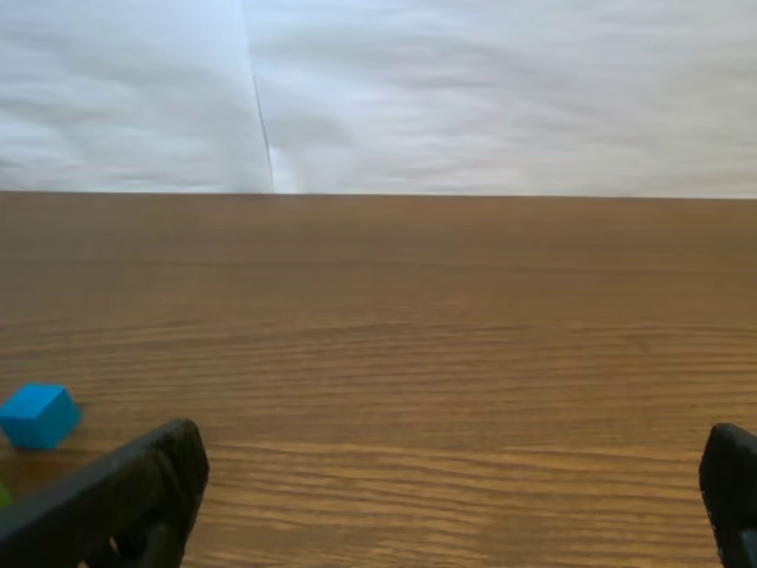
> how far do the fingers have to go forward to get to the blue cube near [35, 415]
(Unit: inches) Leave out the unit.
5.9
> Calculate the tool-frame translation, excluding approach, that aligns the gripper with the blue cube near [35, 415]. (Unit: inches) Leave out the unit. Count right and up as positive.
(-9.7, -5.2)
